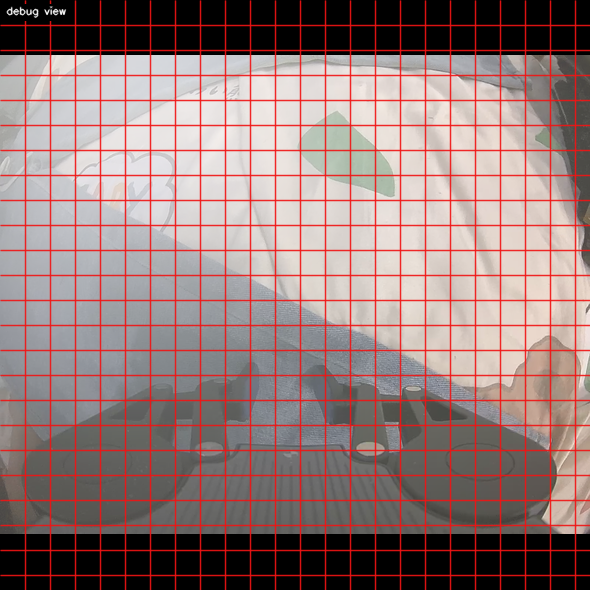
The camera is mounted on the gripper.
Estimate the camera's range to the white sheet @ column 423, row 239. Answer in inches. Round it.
6
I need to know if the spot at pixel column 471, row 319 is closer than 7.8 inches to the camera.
yes
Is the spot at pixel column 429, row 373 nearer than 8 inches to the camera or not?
yes
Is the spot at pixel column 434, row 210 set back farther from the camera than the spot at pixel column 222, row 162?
no
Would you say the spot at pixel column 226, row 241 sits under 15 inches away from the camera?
yes
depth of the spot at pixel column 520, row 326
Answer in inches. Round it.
5
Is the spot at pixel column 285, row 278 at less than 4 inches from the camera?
no
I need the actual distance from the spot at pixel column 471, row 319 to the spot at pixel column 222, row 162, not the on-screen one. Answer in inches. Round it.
8
